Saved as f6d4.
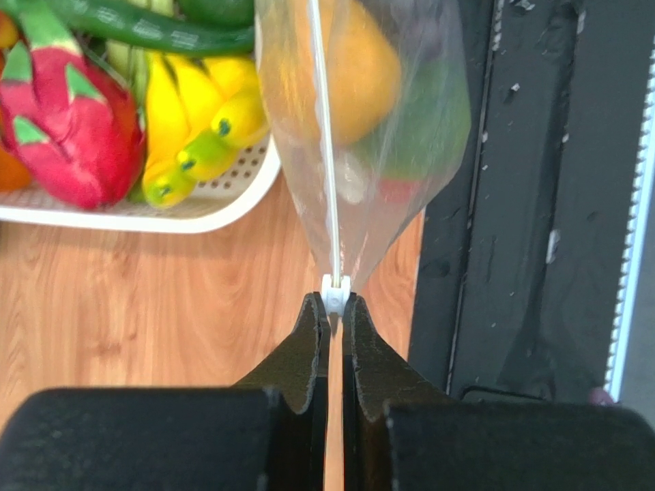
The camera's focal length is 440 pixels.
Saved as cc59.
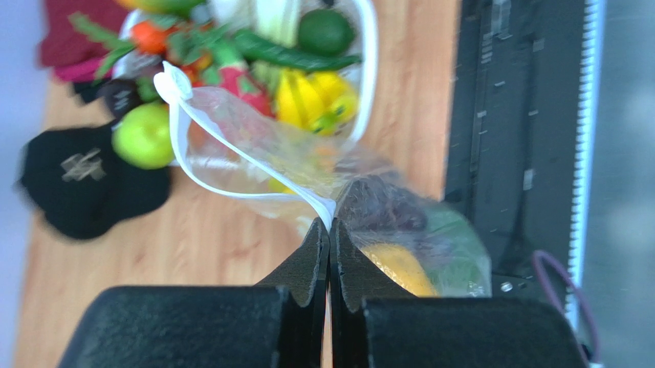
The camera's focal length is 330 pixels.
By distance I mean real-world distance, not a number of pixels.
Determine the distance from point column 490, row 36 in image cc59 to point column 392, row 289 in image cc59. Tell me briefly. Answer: Roughly 47.2 centimeters.
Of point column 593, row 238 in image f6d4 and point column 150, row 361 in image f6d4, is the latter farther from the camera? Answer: Yes.
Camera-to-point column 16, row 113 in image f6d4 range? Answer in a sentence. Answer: That's 30.3 centimeters.
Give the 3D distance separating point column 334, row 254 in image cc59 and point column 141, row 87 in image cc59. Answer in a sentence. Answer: I'd say 43.7 centimeters.
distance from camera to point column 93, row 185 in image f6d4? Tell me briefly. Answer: Looks like 32.0 centimeters.
